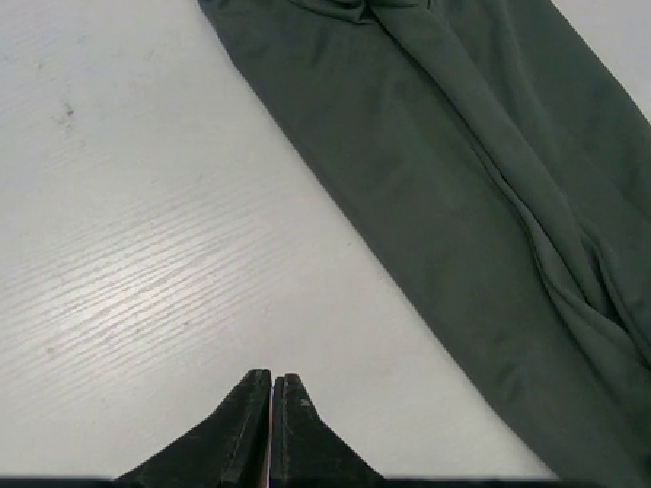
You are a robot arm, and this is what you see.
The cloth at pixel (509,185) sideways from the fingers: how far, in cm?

About 13.1 centimetres to the right, I think.

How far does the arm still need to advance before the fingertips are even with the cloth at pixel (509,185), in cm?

Looks like 18.7 centimetres.

